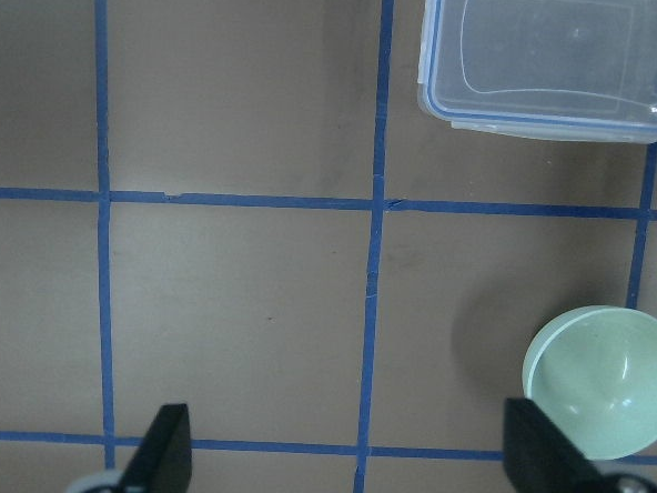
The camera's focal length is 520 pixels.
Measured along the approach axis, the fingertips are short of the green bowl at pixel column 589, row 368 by 0.310 metres.
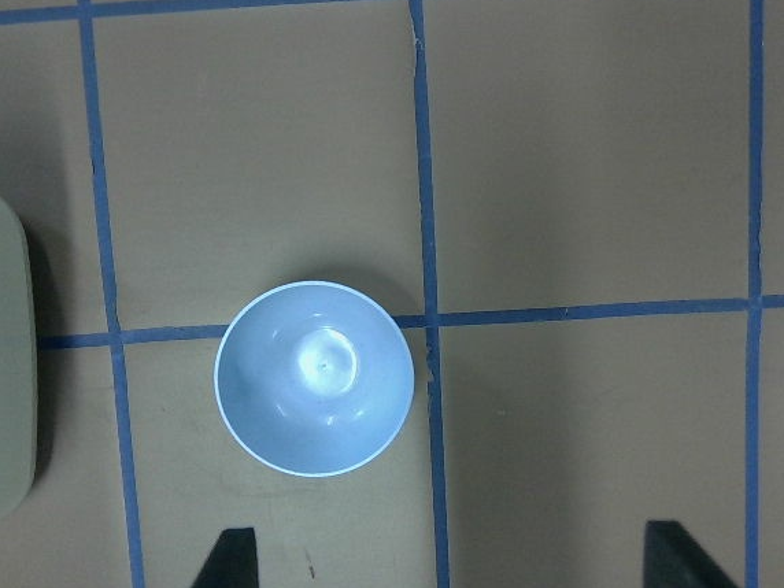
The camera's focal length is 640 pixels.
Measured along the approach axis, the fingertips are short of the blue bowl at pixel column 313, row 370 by 0.321 metres.
